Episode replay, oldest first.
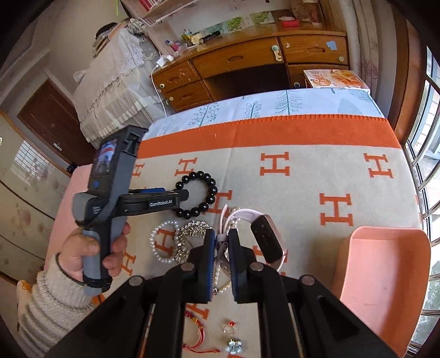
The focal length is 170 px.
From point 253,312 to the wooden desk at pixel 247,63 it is 38.0 inches.
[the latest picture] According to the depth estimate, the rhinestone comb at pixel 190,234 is 9.9 inches from the camera.
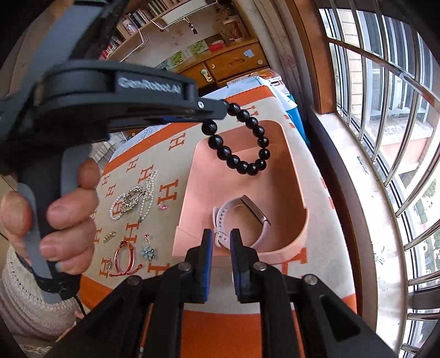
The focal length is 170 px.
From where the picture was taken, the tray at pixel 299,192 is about 5.5 inches away.
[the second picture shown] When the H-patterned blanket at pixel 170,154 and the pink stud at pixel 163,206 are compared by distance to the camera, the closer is the pink stud.
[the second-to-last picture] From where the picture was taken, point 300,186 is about 8.5 inches away.
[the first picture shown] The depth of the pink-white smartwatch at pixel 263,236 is 4.9 inches.
